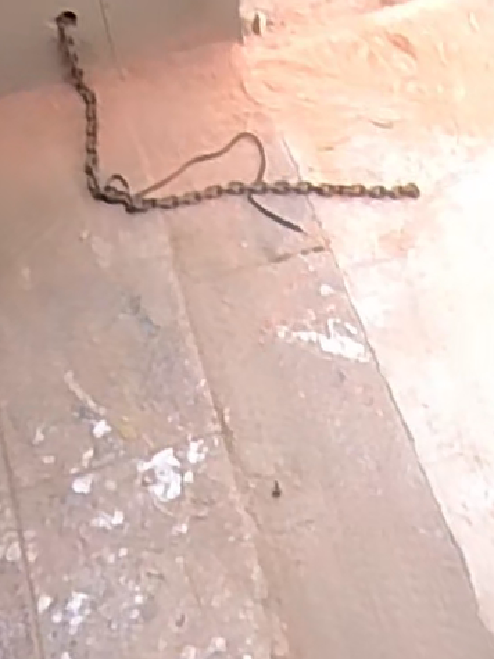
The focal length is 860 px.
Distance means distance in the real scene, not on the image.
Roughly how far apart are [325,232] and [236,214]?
0.19 m

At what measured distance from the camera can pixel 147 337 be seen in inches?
65.37

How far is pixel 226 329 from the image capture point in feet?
5.47

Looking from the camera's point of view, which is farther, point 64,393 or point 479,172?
point 479,172

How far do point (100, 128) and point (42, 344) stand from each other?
0.53 metres

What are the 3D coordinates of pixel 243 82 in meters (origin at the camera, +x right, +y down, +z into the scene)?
(-0.008, -0.560, 1.928)

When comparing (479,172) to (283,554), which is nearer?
(283,554)

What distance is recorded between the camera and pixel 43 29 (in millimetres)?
1811

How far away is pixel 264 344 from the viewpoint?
165.3cm

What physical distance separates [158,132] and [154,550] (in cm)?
89.9

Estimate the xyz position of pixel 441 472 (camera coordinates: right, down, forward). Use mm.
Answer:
(344, 252, 1541)

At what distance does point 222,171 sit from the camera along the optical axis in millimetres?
1833

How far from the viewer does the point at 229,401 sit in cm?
161.0

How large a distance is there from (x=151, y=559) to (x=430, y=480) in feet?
1.65

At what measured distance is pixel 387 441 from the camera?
155.3cm

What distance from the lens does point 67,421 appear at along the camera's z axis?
1.59 meters

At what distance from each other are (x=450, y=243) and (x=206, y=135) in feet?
1.89

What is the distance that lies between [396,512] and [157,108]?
1.01m

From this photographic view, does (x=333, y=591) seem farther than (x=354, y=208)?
No

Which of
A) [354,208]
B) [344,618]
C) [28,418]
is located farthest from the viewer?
[354,208]

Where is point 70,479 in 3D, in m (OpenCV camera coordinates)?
(-0.317, 0.268, 1.548)

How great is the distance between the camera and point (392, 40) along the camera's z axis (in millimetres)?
2103

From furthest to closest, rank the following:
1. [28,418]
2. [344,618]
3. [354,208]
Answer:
[354,208], [28,418], [344,618]
